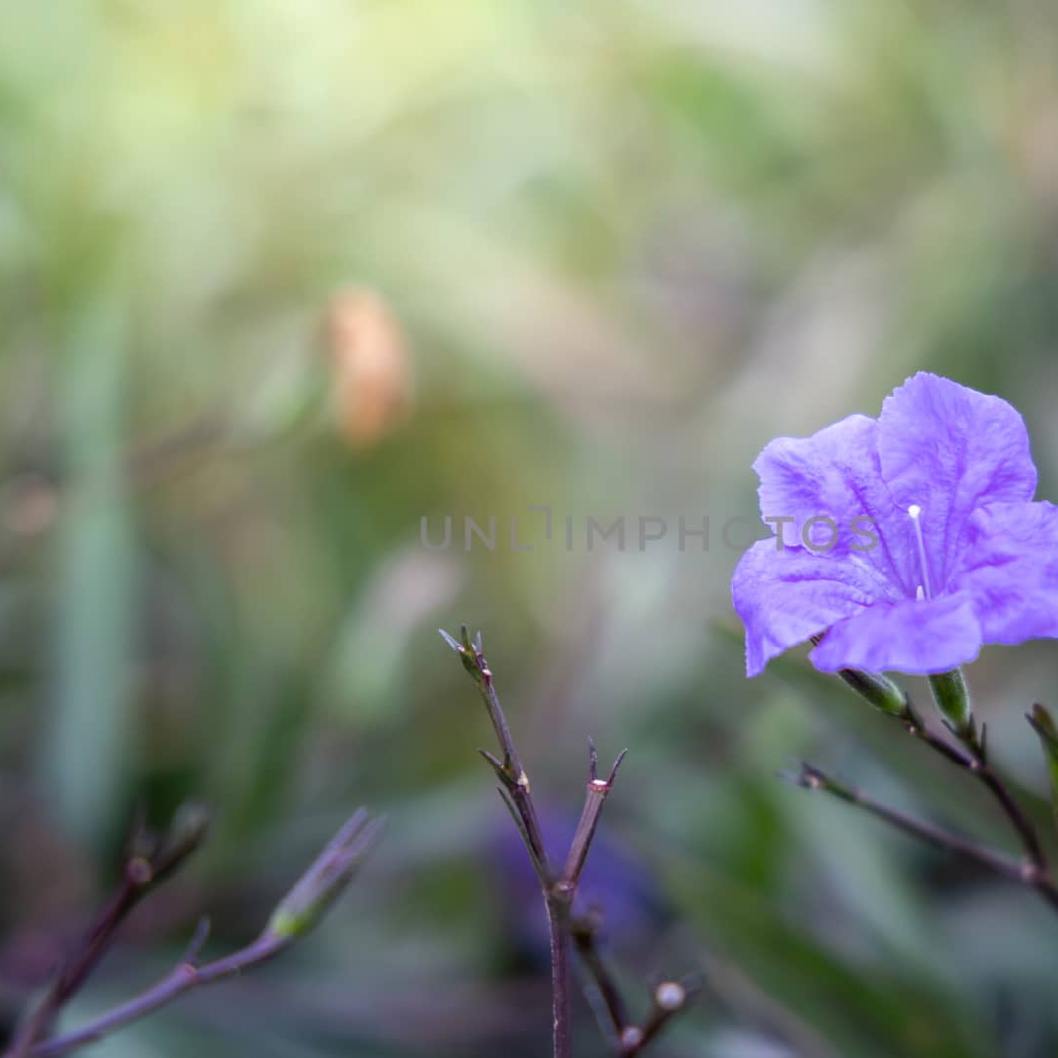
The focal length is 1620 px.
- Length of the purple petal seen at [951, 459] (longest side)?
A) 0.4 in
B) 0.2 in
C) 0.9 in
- C
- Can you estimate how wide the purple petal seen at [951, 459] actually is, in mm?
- 17 mm
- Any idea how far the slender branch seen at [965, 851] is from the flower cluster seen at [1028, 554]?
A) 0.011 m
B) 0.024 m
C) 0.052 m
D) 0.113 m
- C
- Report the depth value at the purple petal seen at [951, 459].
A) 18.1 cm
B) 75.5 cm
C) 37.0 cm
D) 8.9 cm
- A
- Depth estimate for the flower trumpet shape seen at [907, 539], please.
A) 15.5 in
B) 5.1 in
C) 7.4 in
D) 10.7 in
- C
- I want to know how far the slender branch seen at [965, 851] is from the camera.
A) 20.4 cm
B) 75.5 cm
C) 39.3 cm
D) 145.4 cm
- A
